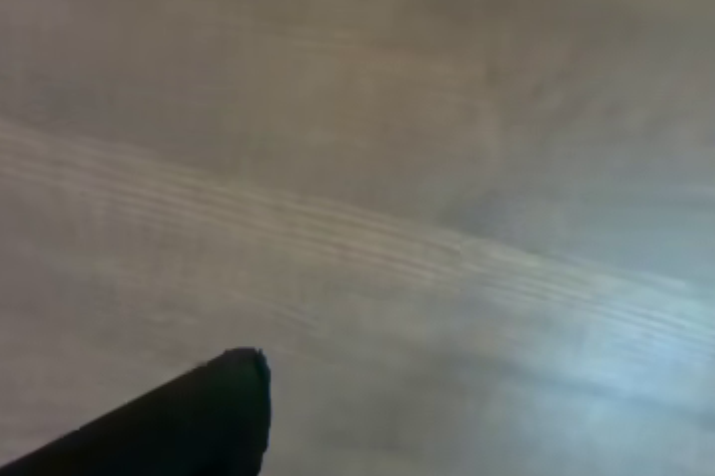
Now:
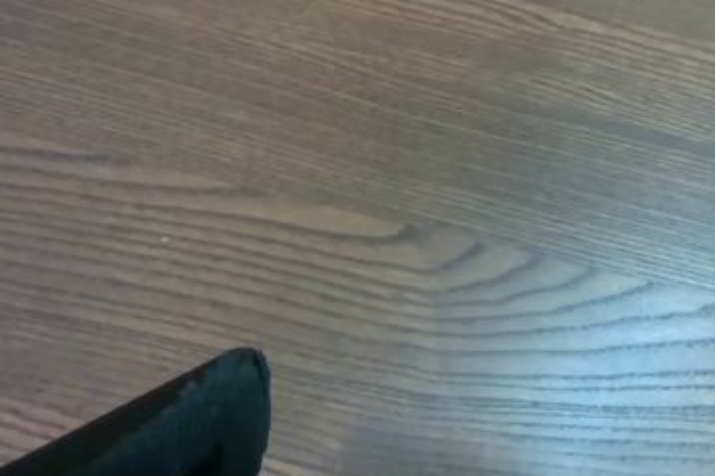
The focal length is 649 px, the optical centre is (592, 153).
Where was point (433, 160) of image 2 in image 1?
[365, 421]
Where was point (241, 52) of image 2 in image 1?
[184, 305]
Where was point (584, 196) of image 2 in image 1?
[510, 457]
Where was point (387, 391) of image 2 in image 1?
out of view
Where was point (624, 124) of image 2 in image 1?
[554, 374]
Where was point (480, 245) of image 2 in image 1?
out of view
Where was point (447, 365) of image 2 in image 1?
out of view
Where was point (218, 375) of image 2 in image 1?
on the gripper
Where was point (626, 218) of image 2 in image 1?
out of view
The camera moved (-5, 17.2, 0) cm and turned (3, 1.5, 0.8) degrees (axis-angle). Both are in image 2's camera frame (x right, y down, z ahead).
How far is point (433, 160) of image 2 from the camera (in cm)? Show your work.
In image 1: (365, 421)
Lens distortion: small
Without the rotation = (365, 421) rotated by (-3, -1.5, -0.8) degrees = (344, 468)
Shift in y = 468 - 160 = 308 px
Pixels from centre = 468 - 153 = 315 px
Depth = (focal length * move down - pixels from centre * move ahead) / shift = (649 * 17.2 - 315 * 0) / 308 = (11162.8 - 0) / 308 = 11162.8 / 308 = 36.2 cm
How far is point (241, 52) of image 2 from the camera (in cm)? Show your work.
In image 1: (184, 305)
Lens distortion: small
Without the rotation = (184, 305) rotated by (-3, -1.5, -0.8) degrees = (156, 350)
Shift in y = 350 - 52 = 298 px
Pixels from centre = 350 - 153 = 197 px
Depth = (focal length * move down - pixels from centre * move ahead) / shift = (649 * 17.2 - 197 * 0) / 298 = (11162.8 - 0) / 298 = 11162.8 / 298 = 37.5 cm
